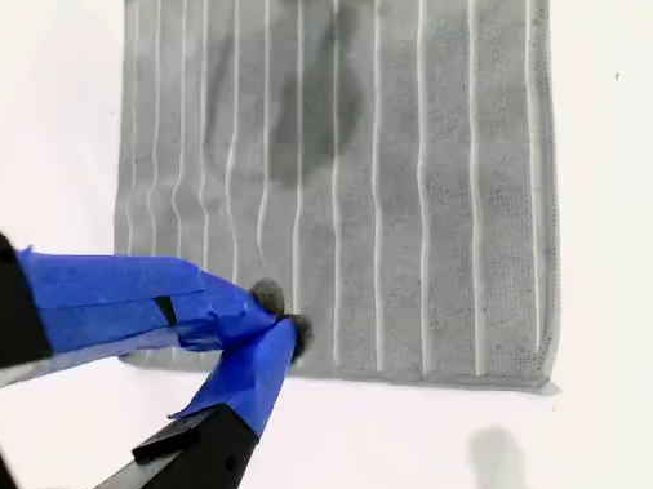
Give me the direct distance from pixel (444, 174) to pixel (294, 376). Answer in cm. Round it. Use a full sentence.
The direct distance between pixel (444, 174) and pixel (294, 376) works out to 13 cm.

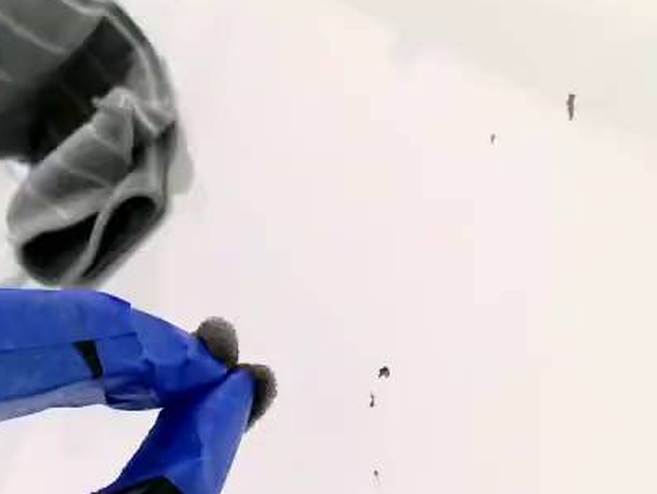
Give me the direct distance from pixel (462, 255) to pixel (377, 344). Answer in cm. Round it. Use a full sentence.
The direct distance between pixel (462, 255) and pixel (377, 344) works out to 3 cm.

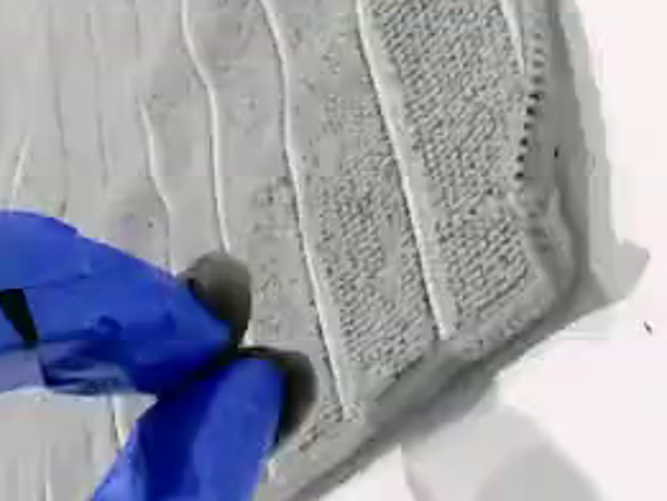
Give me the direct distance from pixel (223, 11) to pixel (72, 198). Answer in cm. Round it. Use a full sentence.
The direct distance between pixel (223, 11) and pixel (72, 198) works out to 8 cm.

